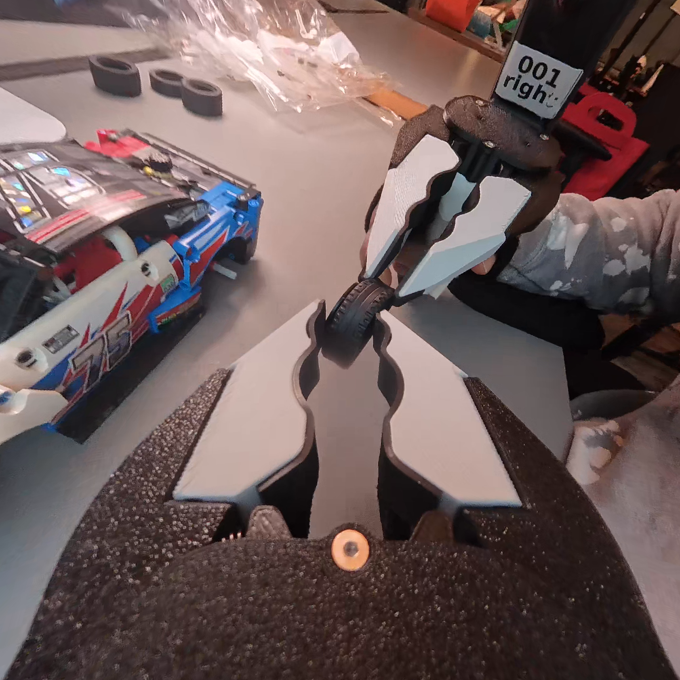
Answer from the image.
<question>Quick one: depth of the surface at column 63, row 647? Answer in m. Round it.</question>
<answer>It's about 0.05 meters away.</answer>
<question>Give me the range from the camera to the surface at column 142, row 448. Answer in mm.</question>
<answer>Estimated at 75 millimeters.</answer>
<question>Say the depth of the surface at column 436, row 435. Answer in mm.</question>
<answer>About 75 millimeters from the camera.</answer>
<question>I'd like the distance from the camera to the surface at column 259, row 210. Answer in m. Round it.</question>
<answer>The surface at column 259, row 210 sits about 0.23 meters away.</answer>
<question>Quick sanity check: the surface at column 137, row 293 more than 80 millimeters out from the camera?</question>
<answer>yes</answer>
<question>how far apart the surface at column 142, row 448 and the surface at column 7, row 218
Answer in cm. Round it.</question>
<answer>Roughly 13 centimeters in a straight line.</answer>
